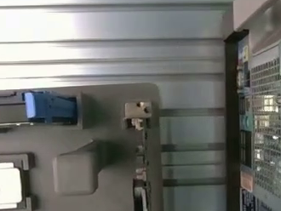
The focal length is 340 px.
Tell me the distance from the viewpoint to the gpu located at (140, 204).
A) 17.4 centimeters B) 29.8 centimeters C) 10.1 centimeters D) 51.1 centimeters

B)

Estimate how far the point at (242, 2) lies from the point at (278, 167) in the physical scene.
A) 14.7 centimeters B) 8.6 centimeters

A)

Estimate the distance from the camera to the gray tray located at (54, 136).
A) 25.6 centimeters B) 17.6 centimeters C) 12.2 centimeters D) 37.2 centimeters

D)

Tell me the distance between the camera and the point at (20, 4).
A) 19.3 centimeters B) 38.4 centimeters

B)

So which is further, the point at (129, 73) or the point at (278, 167)?
A) the point at (278, 167) B) the point at (129, 73)

B)

closer one? the point at (116, 33) / the point at (242, 2)
A) the point at (116, 33) B) the point at (242, 2)

B)

